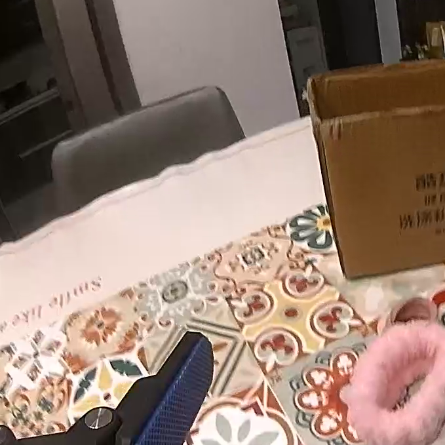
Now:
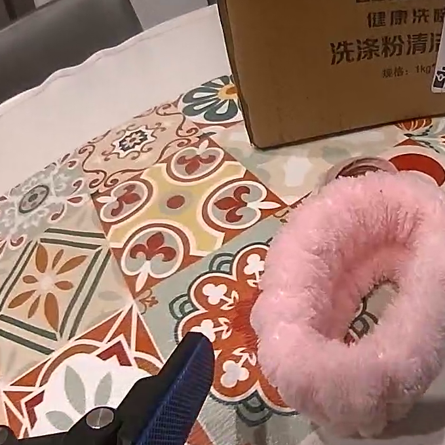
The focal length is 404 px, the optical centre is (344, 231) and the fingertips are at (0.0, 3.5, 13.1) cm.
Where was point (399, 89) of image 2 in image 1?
out of view
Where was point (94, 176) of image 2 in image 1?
[225, 282]
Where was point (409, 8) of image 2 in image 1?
out of view
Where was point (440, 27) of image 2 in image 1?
out of view
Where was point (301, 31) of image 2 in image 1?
[380, 209]
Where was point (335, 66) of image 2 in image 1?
[402, 229]
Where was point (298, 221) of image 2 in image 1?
[371, 347]
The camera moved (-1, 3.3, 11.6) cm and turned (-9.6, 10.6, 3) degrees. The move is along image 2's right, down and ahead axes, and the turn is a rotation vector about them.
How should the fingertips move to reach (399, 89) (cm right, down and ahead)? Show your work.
In image 1: out of view, so can't triangulate
Depth by eye ≈ 22.9 cm
Right of the camera ≈ 3.3 cm
Down from the camera ≈ -8.4 cm
From the fingertips = (right, down, depth) − fingertips = (3.3, -8.4, 22.9) − (0.0, 3.5, 13.1) = (3.3, -11.9, 9.8) cm
Would closing now pinch that exact spot? no
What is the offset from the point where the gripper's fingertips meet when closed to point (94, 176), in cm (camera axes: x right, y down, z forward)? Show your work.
In image 1: (225, 282)
Lens distortion: too large to triangulate
Depth by eye ≈ 23.8 cm
Right of the camera ≈ -17.2 cm
Down from the camera ≈ -3.8 cm
From the fingertips = (right, down, depth) − fingertips = (-17.2, -3.8, 23.8) − (0.0, 3.5, 13.1) = (-17.2, -7.3, 10.7) cm
Would closing now pinch that exact spot? no
